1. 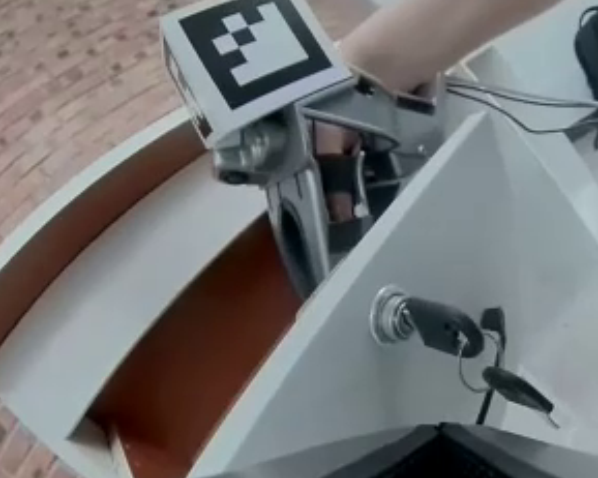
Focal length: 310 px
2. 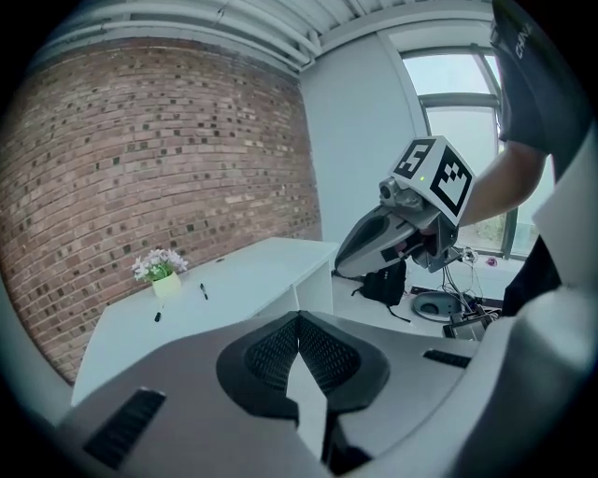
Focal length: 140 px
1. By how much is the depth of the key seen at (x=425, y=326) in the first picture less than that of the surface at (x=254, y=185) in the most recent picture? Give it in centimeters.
94.2 centimeters
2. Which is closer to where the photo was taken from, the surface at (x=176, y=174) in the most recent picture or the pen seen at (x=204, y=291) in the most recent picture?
the pen seen at (x=204, y=291) in the most recent picture
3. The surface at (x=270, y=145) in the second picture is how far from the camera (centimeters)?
~108.2 centimeters
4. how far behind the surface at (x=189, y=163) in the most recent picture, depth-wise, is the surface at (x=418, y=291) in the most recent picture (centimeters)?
~47.2 centimeters
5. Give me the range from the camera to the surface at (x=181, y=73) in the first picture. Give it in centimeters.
~13.7 centimeters
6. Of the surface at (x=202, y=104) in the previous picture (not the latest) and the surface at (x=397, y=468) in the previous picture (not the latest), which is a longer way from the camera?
the surface at (x=202, y=104) in the previous picture (not the latest)
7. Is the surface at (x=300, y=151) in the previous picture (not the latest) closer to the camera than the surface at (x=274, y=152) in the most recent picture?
yes
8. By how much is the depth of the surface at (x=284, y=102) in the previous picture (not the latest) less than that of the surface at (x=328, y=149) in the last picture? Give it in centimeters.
126.5 centimeters
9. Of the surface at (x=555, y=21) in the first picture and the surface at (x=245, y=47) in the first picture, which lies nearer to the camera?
the surface at (x=245, y=47) in the first picture
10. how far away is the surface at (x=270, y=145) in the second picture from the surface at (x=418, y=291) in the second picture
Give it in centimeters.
~197.5 centimeters
